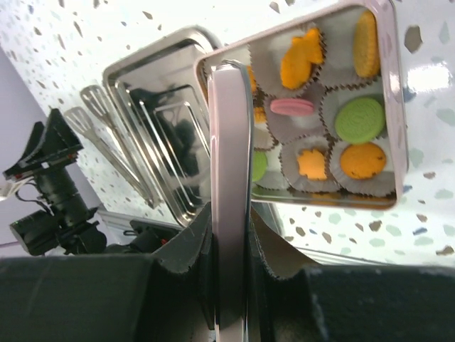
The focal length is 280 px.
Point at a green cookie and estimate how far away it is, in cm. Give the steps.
Location: (360, 120)
Opposite edges: (345, 105), (376, 136)
Apparent span = sqrt((376 - 345)^2 + (136 - 105)^2) = 44 px
Physical span: about 4.2 cm
Depth = focal length * physical span / apparent span = 280 * 4.2 / 44 = 26.7 cm
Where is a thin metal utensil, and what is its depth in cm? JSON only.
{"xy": [76, 117], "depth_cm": 60.8}
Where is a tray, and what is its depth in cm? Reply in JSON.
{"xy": [335, 17], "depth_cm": 23.2}
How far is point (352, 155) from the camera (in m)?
0.29
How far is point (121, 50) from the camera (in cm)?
42.5
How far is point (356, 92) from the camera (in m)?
0.26
